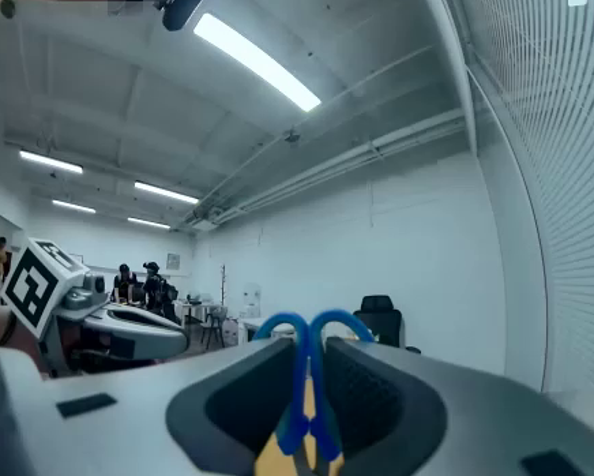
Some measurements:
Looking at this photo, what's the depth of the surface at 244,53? 1.28 m
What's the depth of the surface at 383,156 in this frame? 2.17 m
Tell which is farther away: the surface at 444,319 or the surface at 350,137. The surface at 350,137
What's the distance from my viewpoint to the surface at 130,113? 2.63 m
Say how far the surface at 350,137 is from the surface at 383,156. 0.85 m
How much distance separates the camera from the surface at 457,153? 1.85 m
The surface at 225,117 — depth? 2.95 m
